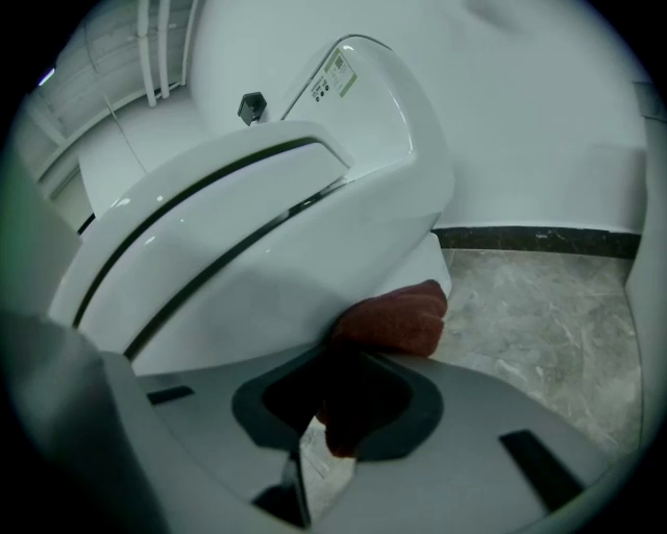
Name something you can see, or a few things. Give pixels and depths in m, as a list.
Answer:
- dark red cloth (401, 319): 0.095 m

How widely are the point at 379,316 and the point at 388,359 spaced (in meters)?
0.03

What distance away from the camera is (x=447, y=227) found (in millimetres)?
527

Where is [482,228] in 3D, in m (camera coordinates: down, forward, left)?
(-0.132, 0.432, -0.502)

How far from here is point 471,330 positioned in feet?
1.02

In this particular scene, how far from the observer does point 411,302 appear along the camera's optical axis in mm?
100

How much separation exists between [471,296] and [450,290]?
0.221 ft

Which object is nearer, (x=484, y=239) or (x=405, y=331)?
(x=405, y=331)

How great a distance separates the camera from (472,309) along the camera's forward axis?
347 mm

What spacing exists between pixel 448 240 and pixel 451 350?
16.79 inches

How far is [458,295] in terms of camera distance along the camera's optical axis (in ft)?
1.32

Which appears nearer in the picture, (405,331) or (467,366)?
(405,331)

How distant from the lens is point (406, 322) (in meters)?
0.09

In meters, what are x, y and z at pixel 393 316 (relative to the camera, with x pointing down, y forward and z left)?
(0.033, 0.097, -0.036)

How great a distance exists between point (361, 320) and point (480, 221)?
0.61 metres

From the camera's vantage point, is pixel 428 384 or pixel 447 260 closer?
pixel 428 384

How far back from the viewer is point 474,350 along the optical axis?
269mm

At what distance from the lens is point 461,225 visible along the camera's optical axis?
0.48m
